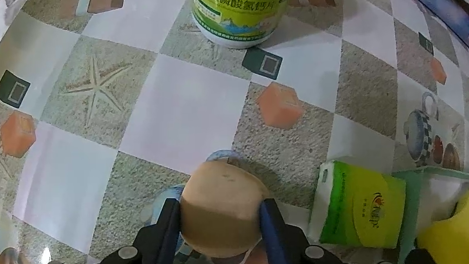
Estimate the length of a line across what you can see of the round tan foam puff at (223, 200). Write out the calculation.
Actual size ≈ 4.8 cm
Edge pixels: (210, 257), (232, 165)
Size in the image = √((232 - 210)² + (257 - 165)²) = 95 px
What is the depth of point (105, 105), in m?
0.142
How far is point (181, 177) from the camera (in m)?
0.139
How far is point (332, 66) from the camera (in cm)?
16.4
